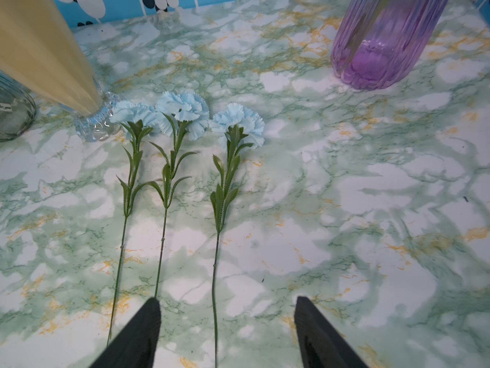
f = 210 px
Q: If the two vertical halves of the frame changed places, would the vase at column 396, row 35 be found to the left of the centre line?
A: yes
Q: Which direction, left or right, would the vase travel in this view if relocated farther from the gripper on the same side?
A: right
